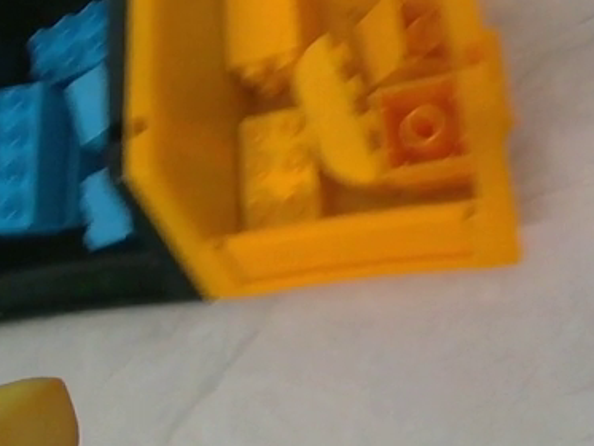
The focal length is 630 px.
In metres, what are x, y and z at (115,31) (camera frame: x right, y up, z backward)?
(-0.065, 0.070, -0.231)

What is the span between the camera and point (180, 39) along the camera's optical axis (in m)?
0.238

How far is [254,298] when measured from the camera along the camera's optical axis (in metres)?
0.279

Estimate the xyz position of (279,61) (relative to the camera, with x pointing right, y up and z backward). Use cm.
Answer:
(-0.7, 6.6, -25.5)

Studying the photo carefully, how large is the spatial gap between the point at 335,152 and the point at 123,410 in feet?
0.513

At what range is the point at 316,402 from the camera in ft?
0.854

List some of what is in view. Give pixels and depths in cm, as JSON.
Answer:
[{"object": "yellow bin", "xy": [182, 27], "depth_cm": 24.0}]

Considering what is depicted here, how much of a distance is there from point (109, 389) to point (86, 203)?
0.286 feet

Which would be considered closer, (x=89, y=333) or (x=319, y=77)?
(x=319, y=77)

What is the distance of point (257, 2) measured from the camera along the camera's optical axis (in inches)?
10.25

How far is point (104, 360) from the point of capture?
0.307 meters

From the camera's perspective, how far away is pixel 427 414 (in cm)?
24.1

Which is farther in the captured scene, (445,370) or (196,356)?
(196,356)

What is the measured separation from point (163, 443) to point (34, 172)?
13.0cm

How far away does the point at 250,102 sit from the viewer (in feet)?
0.897

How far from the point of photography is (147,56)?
0.223 metres

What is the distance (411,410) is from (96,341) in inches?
6.05

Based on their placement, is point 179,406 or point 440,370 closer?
point 440,370
